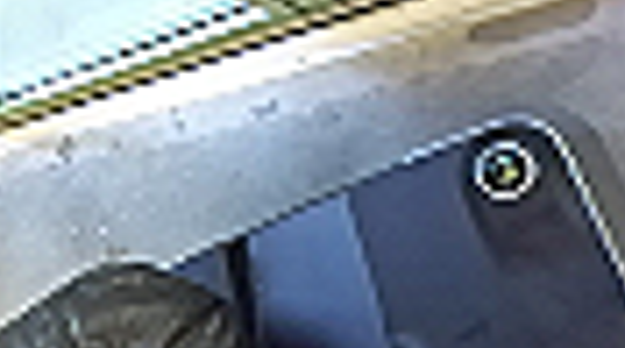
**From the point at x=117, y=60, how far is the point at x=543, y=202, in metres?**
0.902 metres

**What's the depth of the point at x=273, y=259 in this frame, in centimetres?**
84.6 centimetres

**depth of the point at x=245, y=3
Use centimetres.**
106.3 centimetres

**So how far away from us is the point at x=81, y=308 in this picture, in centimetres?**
67.6 centimetres

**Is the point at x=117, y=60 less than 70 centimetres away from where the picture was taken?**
no

